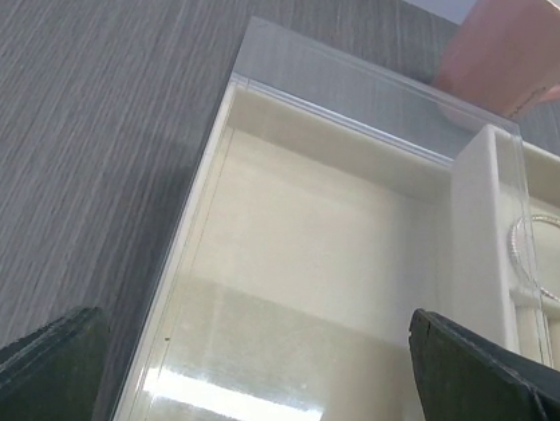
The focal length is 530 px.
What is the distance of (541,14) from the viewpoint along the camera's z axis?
1.095 feet

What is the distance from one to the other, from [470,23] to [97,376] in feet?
1.150

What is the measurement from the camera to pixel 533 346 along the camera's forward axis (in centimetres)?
21.5

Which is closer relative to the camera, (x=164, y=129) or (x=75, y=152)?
(x=75, y=152)

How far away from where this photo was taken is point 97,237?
0.845 feet

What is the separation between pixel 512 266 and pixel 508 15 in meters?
0.191

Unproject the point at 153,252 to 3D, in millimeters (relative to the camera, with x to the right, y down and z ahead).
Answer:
(-64, 22, 264)

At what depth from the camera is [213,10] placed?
40.0 cm

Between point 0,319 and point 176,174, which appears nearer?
point 0,319

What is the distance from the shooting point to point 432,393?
129mm

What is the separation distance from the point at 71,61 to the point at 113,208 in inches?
4.28

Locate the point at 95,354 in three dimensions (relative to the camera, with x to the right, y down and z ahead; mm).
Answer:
(-49, 38, 136)

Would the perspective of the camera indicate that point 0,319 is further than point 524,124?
No

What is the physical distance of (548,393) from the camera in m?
0.083

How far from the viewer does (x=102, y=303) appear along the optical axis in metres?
0.239

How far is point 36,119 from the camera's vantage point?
0.286m

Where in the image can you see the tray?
[482, 239]

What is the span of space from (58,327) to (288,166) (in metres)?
0.207
